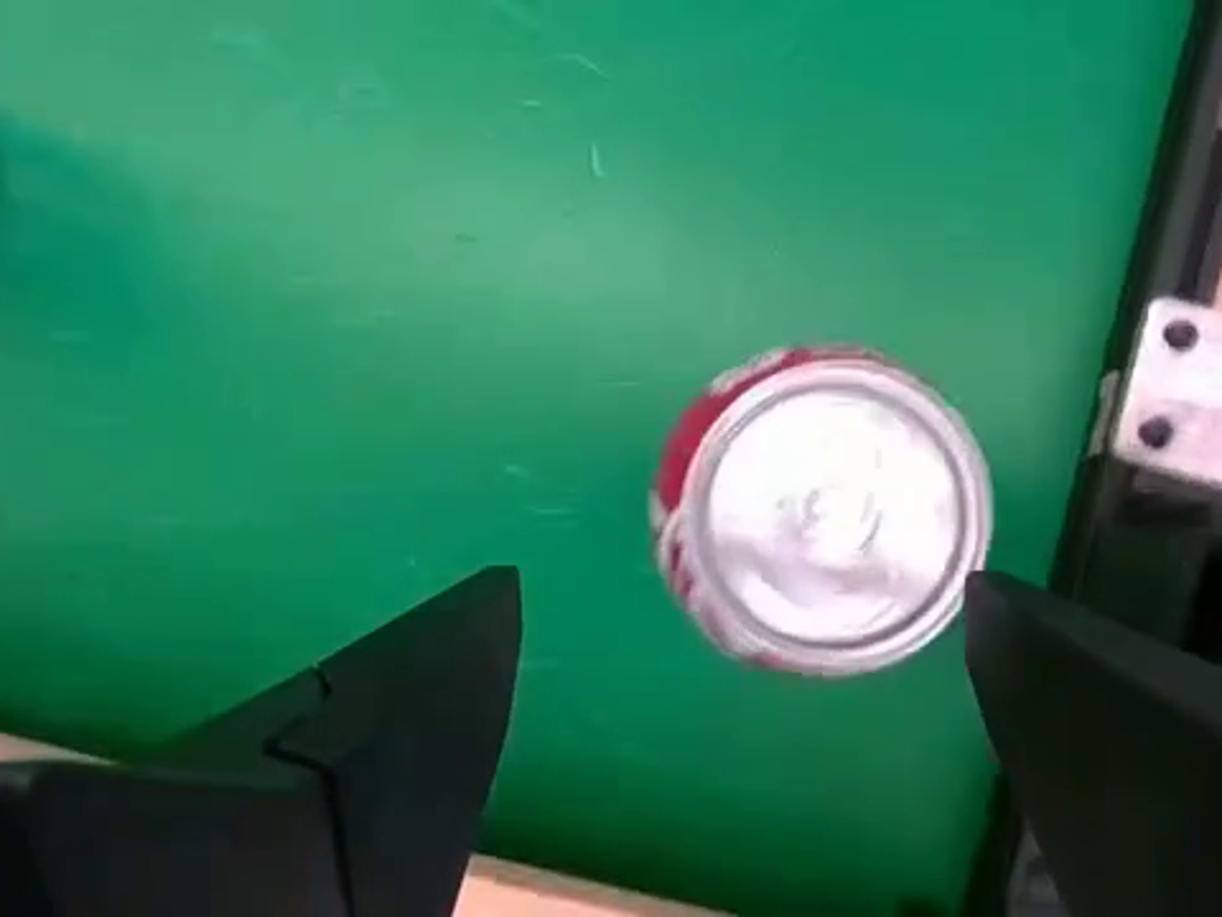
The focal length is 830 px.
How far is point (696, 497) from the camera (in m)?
0.142
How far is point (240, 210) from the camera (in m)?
0.262
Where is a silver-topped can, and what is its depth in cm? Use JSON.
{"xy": [821, 497], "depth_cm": 14.0}
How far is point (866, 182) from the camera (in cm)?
25.7
